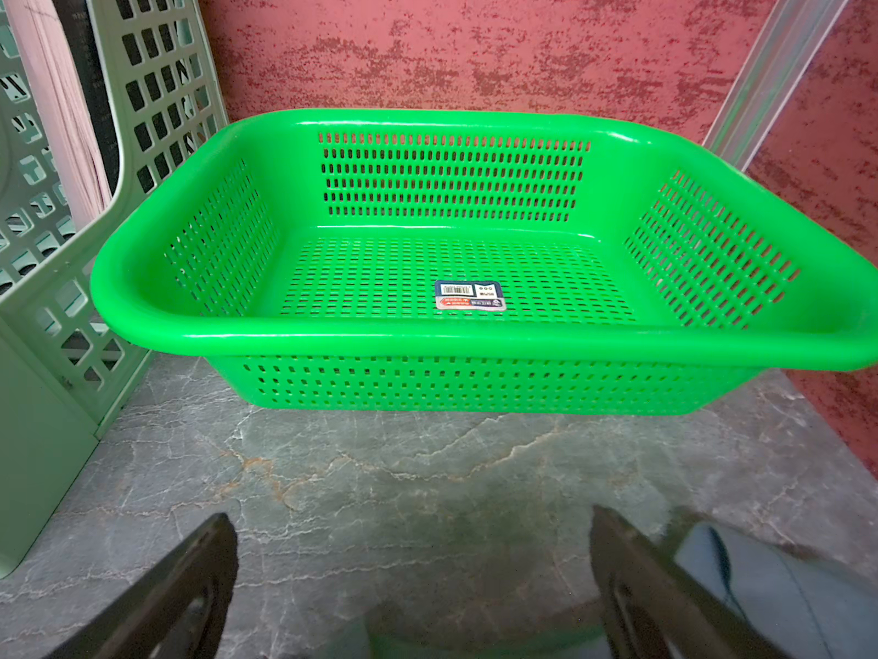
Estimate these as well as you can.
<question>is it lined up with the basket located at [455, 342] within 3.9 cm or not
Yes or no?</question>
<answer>yes</answer>
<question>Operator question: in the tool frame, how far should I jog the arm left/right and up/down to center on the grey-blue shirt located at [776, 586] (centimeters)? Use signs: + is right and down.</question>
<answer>[17.0, 8.9]</answer>
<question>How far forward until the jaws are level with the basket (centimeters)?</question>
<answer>6.2</answer>
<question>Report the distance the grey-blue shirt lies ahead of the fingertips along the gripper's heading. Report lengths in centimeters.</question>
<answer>4.0</answer>
